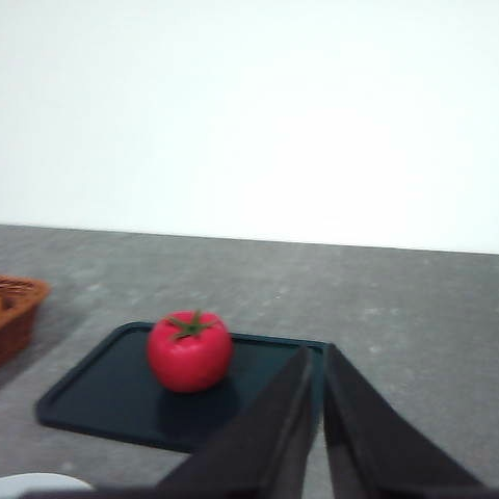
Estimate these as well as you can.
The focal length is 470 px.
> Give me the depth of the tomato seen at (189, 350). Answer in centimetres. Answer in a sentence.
The range from the camera to the tomato seen at (189, 350) is 43.2 cm.
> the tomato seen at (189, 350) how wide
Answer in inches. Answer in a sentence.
The span of the tomato seen at (189, 350) from edge to edge is 3.1 in.
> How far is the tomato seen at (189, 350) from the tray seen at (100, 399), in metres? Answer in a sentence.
In the real scene, the tomato seen at (189, 350) and the tray seen at (100, 399) are separated by 0.108 m, point to point.
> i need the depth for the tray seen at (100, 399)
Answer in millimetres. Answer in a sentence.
The tray seen at (100, 399) sits 455 mm from the camera.
